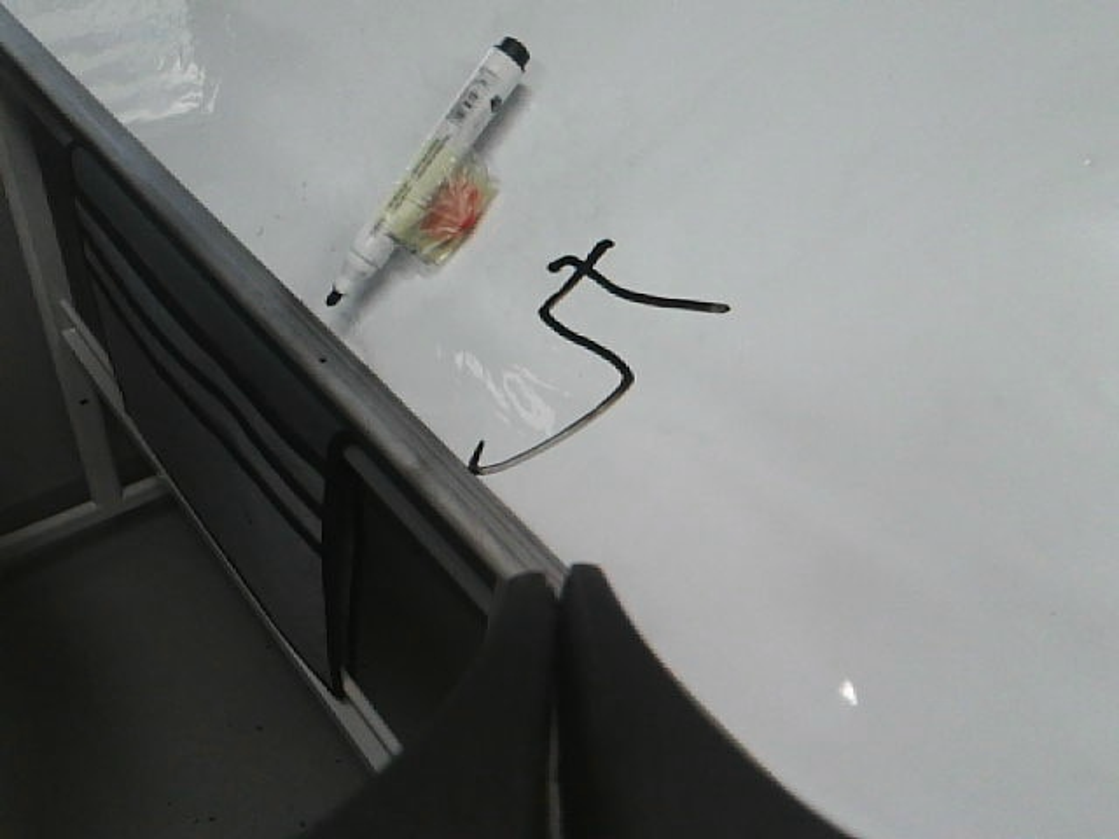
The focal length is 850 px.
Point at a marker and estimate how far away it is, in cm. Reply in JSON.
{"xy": [479, 100], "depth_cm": 35.6}
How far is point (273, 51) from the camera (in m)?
0.446
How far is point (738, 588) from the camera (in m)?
0.280
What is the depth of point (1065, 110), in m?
0.270
